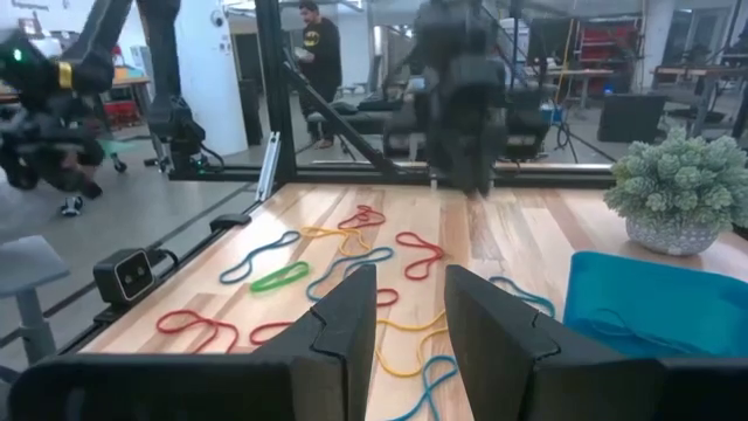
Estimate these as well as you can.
The teal bin located at [660, 310] would end up on which side, left or right, if the picture were turned through 360°?
=> right
If this photo were placed immediately to the left of another photo, would the teal bin located at [660, 310] be closer to the join than to this photo's outer edge?
=> yes
Would tapping the spiky green plant from the right move it closer to the middle of the image?
=> yes
